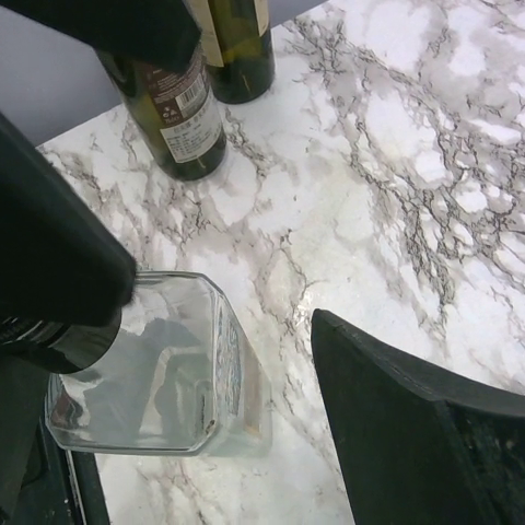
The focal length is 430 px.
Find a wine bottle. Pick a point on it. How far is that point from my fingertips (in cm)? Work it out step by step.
Where the fingertips would meet: at (183, 322), depth: about 14.9 cm
Wine bottle: at (173, 109), depth: about 33.3 cm
Forward = object depth - fingertip depth = 33.3 - 14.9 = 18.4 cm
Right of the fingertips: about -1.5 cm
Down from the fingertips: about -14.1 cm
Distance = sqrt(forward^2 + right^2 + down^2) = sqrt(18.4^2 + (-1.5)^2 + (-14.1)^2) = 23.2 cm
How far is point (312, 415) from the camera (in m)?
0.307
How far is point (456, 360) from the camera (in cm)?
29.7
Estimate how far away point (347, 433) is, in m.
0.114
